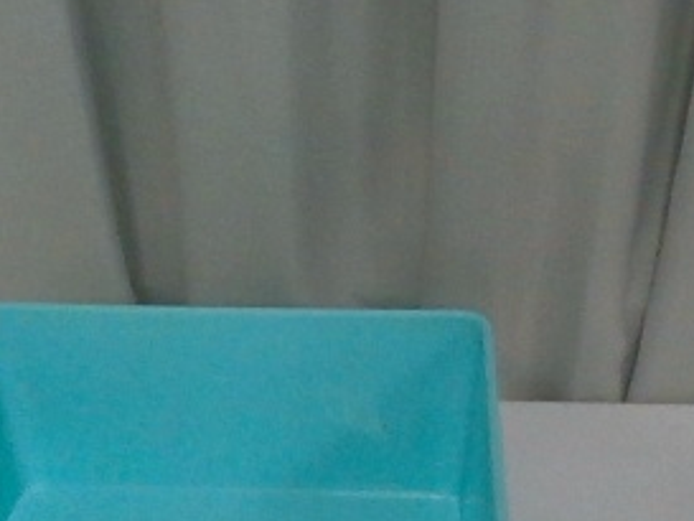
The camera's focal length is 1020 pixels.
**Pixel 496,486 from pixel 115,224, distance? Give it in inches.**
10.3 in.

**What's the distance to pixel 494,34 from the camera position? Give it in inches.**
18.4 in.

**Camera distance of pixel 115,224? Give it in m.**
0.522 m.

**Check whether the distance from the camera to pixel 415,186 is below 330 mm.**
Nope.

